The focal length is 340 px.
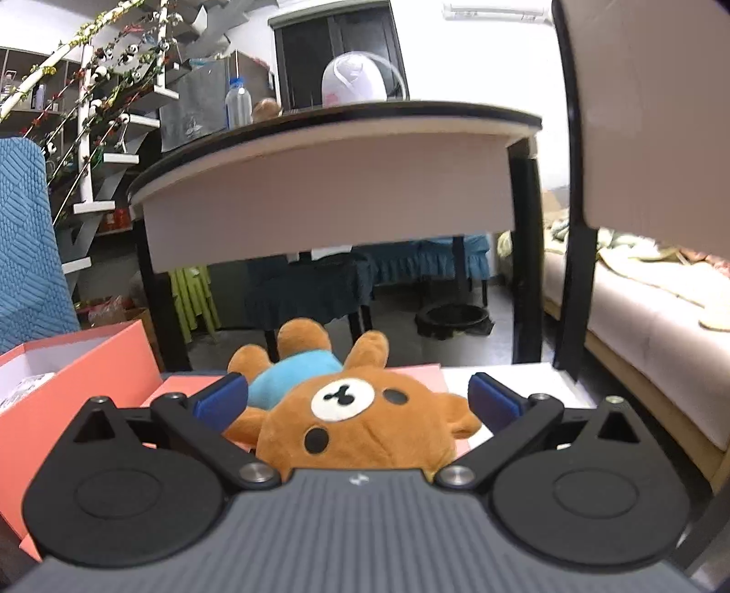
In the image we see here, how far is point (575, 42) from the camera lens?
25.3cm

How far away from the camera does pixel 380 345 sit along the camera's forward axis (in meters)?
0.263

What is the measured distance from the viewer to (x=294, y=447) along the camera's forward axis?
0.518 feet

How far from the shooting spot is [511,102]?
1.915m

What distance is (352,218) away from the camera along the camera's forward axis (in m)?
0.511

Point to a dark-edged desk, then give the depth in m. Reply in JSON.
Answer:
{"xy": [337, 155], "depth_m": 0.476}

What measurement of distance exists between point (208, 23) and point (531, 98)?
2369mm

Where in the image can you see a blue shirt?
[296, 378]

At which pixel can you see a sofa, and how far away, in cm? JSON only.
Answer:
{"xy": [638, 319], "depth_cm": 59.5}

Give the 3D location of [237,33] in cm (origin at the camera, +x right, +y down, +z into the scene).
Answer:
(-96.1, -212.0, 204.6)

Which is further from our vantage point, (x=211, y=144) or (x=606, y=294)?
(x=606, y=294)

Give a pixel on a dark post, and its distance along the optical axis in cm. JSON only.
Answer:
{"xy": [577, 228], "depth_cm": 33.0}

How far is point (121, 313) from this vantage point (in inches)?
52.76

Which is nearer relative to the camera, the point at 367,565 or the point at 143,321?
the point at 367,565

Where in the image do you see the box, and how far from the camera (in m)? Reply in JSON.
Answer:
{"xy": [78, 364], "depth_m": 0.246}

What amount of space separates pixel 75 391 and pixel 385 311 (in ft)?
5.808

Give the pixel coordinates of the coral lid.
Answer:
[415, 372]

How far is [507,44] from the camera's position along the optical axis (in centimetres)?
177.4

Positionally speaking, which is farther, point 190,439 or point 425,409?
point 425,409

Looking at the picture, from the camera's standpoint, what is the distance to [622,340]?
0.666m

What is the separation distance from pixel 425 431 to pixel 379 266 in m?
1.729

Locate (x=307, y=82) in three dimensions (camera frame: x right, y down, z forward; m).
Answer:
(-0.362, -1.605, 2.211)

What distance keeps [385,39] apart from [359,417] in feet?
9.003
